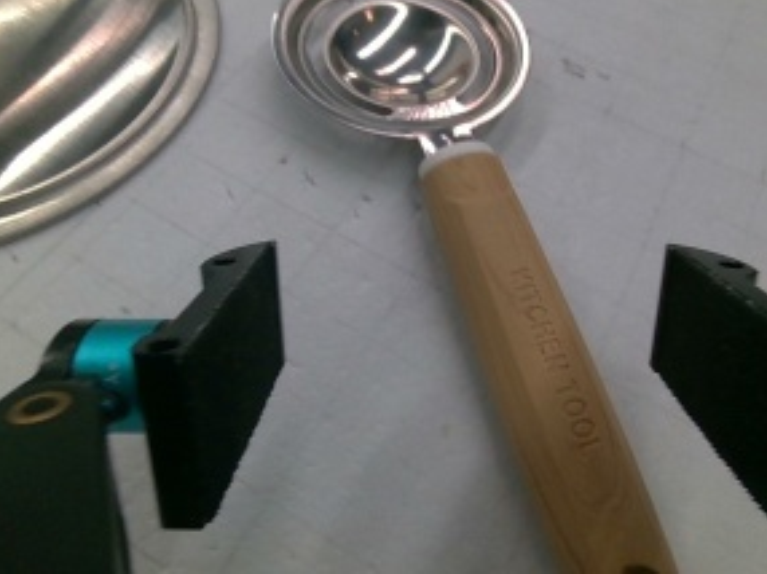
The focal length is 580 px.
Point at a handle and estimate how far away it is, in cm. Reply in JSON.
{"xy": [556, 411], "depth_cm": 11.1}
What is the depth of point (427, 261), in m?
0.14
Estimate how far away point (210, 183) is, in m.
0.15
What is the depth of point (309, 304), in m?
0.14
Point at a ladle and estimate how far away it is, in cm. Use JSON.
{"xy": [398, 36], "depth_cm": 17.3}
